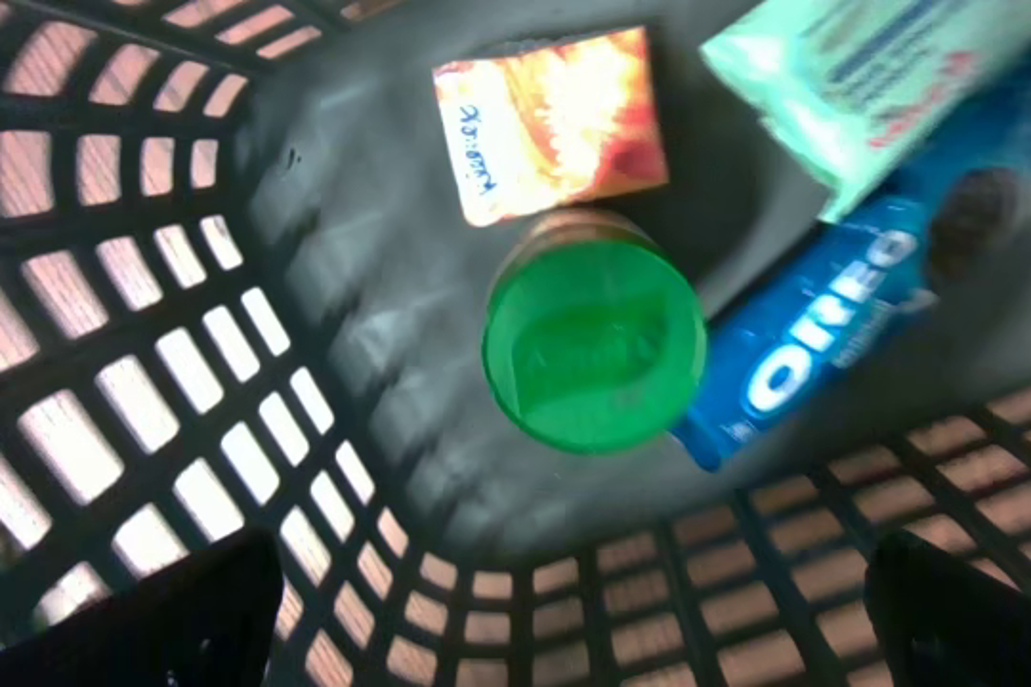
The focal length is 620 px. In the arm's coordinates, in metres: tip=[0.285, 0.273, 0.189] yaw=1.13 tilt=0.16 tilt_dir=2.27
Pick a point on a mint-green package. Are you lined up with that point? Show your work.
Mint-green package: pixel (856, 69)
Spot straight below the gripper: (546, 367)
Error right in the picture ~ 0.110 m
Error up in the picture ~ 0.088 m
Picture right, in the arm's axes = (cos(yaw), sin(yaw)) = (cos(1.13), sin(1.13)) = (0.427, 0.904)
Picture up, in the arm's axes = (-sin(yaw), cos(yaw)) = (-0.904, 0.427)
Move = error right * picture right + error up * picture up = 0.110 * (0.427, 0.904) + 0.088 * (-0.904, 0.427) = (-0.033, 0.137) m
Goal = tip + move = (0.285, 0.273) + (-0.033, 0.137) = (0.252, 0.410) m
Length of the move = sqrt((-0.033)**2 + 0.137**2) = 0.141 m
Lined up (within 0.02 m)? 0.141 >= 0.02, so no
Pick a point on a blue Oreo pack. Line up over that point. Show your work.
Blue Oreo pack: pixel (804, 327)
Spot straight below the gripper: (546, 367)
Error right in the picture ~ 0.102 m
Error up in the picture ~ -0.006 m, after correcting for the viewing angle (in raw pixels, the point is above the landing spot)
Picture right, in the arm's axes = (cos(yaw), sin(yaw)) = (cos(1.13), sin(1.13)) = (0.427, 0.904)
Picture up, in the arm's axes = (-sin(yaw), cos(yaw)) = (-0.904, 0.427)
Move = error right * picture right + error up * picture up = 0.102 * (0.427, 0.904) + (-0.006) * (-0.904, 0.427) = (0.049, 0.090) m
Goal = tip + move = (0.285, 0.273) + (0.049, 0.090) = (0.334, 0.363) m
Length of the move = sqrt(0.049**2 + 0.090**2) = 0.102 m
Lined up before the move (within 0.02 m)? 0.102 >= 0.02, so no
